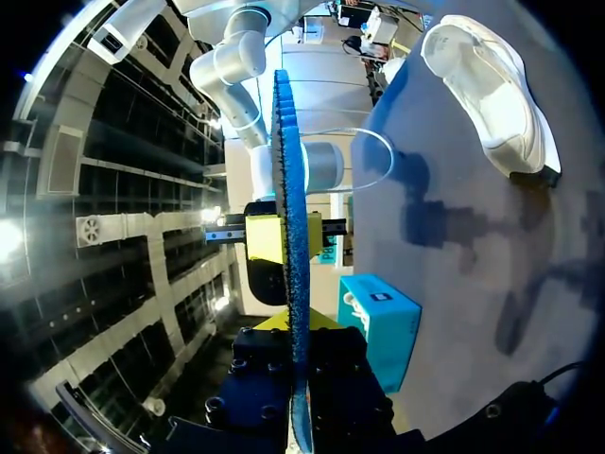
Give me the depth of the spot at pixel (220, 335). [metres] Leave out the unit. 6.933
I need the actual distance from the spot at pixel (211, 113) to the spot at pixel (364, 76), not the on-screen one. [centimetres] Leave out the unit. 646.5
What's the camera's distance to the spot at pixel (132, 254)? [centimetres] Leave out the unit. 368.8
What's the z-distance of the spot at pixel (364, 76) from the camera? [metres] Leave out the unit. 1.964
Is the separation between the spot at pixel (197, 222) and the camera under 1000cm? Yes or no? yes
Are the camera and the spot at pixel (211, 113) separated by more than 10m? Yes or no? no
